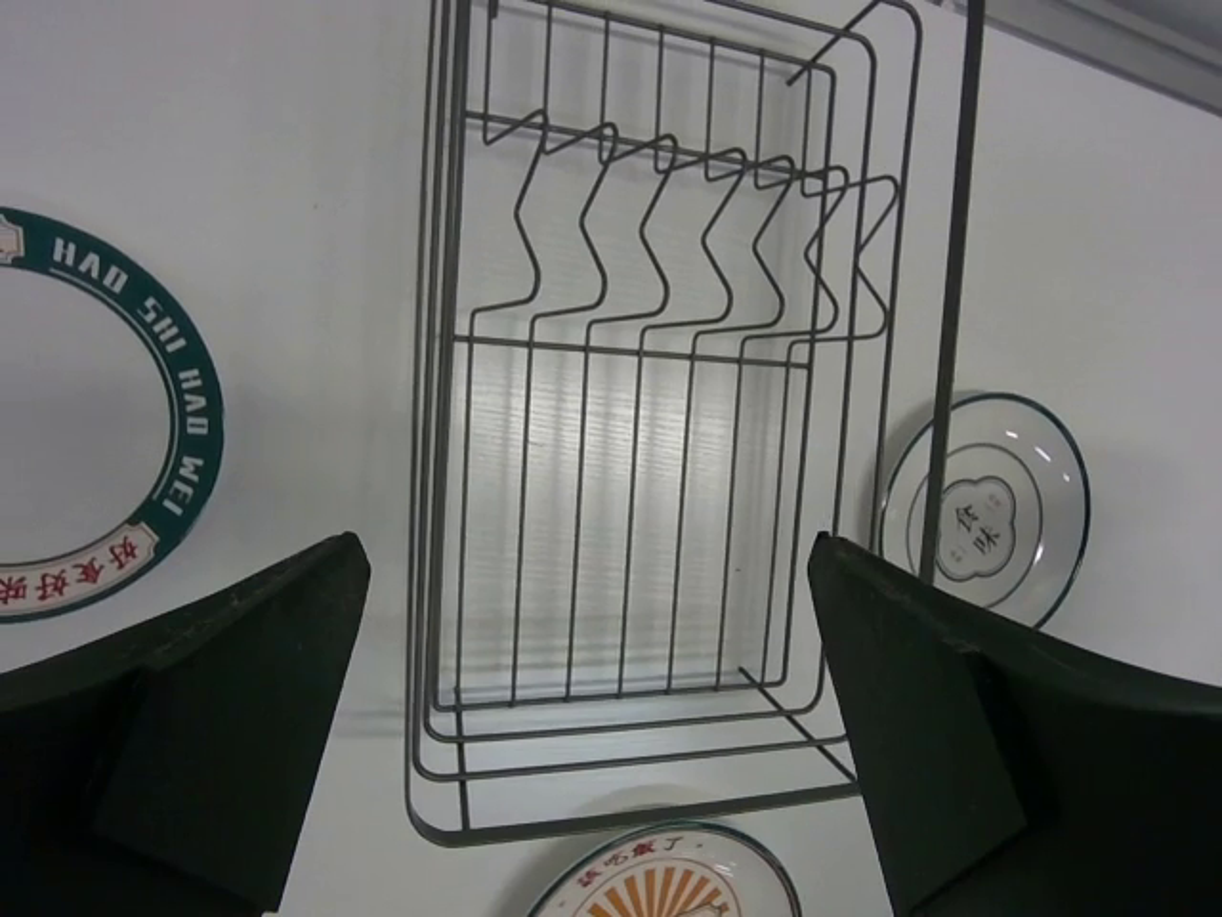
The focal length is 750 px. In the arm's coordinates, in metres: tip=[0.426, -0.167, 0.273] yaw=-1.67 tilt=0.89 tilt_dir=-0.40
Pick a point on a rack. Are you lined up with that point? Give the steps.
Rack: pixel (663, 195)
Going straight down, the gripper lands at: (436, 479)
Error right in the image ≈ 0.126 m
Error up in the image ≈ 0.155 m
Image right, in the arm's axes = (cos(yaw), sin(yaw)) = (cos(-1.67), sin(-1.67)) = (-0.099, -0.995)
Image up, in the arm's axes = (-sin(yaw), cos(yaw)) = (0.995, -0.099)
Move = error right × image right + error up × image up = 0.126 × (-0.099, -0.995) + 0.155 × (0.995, -0.099) = (0.142, -0.141) m
Goal = tip + move = (0.426, -0.167) + (0.142, -0.141) = (0.568, -0.308) m
Length of the move = √(0.142² + (-0.141)²) = 0.200 m
Lined up (within 0.02 m)? 0.200 ≥ 0.02, so no
